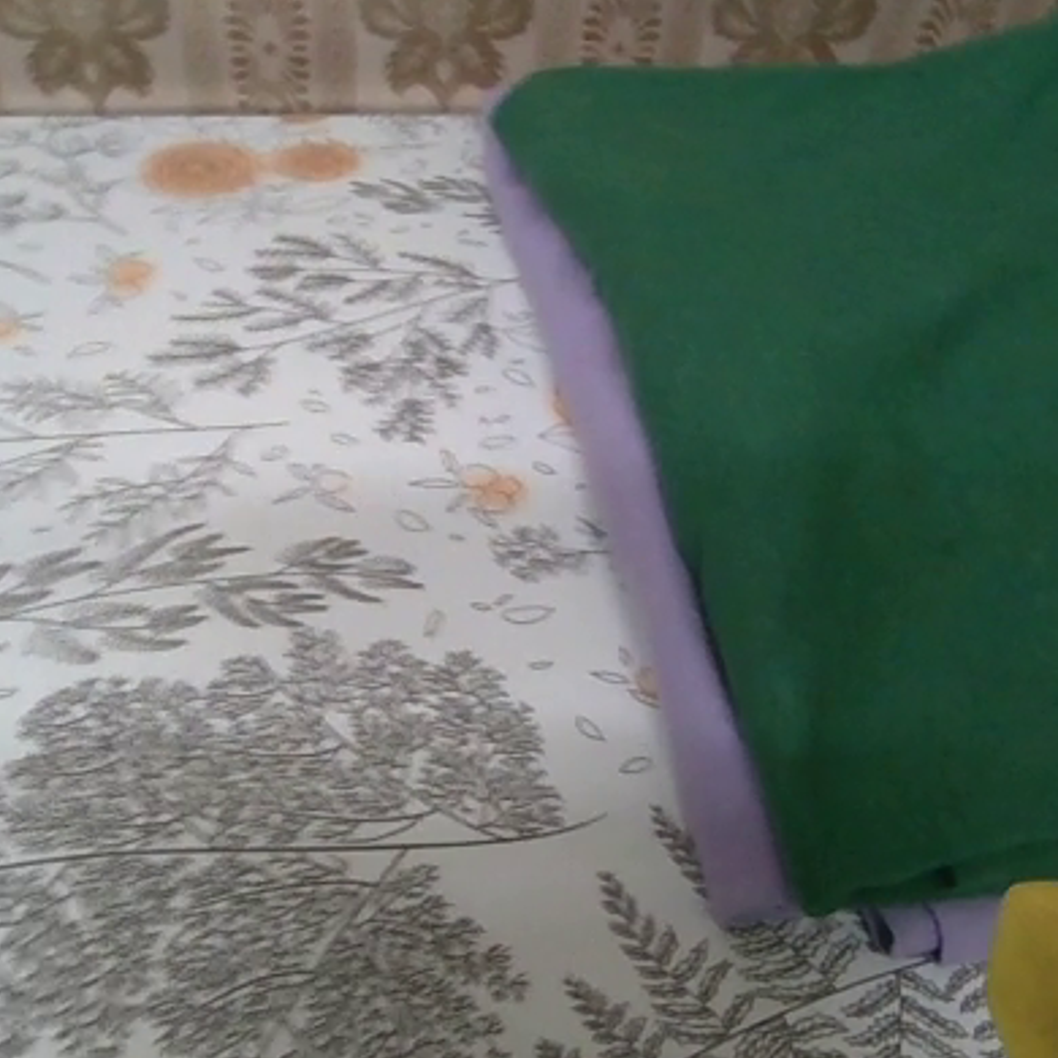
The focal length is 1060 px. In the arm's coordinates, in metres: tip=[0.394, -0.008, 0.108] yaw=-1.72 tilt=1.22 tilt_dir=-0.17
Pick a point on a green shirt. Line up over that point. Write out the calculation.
Green shirt: at (934, 462)
Where the gripper would land: below the image
Gap right in the image ≈ 0.106 m
Gap up in the image ≈ 0.130 m
Image right, in the arm's axes = (cos(yaw), sin(yaw)) = (cos(-1.72), sin(-1.72)) = (-0.149, -0.989)
Image up, in the arm's axes = (-sin(yaw), cos(yaw)) = (0.989, -0.149)
Move = gap right * image right + gap up * image up = 0.106 * (-0.149, -0.989) + 0.130 * (0.989, -0.149) = (0.113, -0.124) m
New position = tip + move = (0.394, -0.008) + (0.113, -0.124) = (0.507, -0.132) m
Length of the move = sqrt(0.113^2 + (-0.124)^2) = 0.168 m
Already lined up (within 0.02 m)? 0.168 >= 0.02, so no
